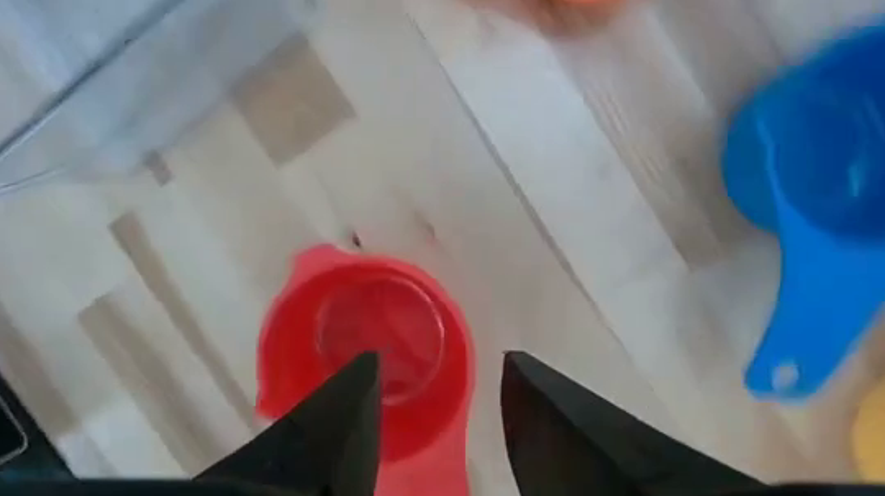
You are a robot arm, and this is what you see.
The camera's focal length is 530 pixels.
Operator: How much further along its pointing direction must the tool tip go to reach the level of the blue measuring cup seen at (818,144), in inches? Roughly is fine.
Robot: about 5 in
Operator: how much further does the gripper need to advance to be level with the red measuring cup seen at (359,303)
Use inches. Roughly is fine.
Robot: about 5 in
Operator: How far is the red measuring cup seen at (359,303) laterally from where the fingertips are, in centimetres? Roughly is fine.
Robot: 3 cm to the left
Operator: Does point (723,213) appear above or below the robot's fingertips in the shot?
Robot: above
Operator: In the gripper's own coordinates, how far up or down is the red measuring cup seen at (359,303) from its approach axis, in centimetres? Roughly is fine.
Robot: 4 cm down
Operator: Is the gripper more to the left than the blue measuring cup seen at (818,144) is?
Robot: yes
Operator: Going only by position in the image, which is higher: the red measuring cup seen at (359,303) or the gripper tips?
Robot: the red measuring cup seen at (359,303)
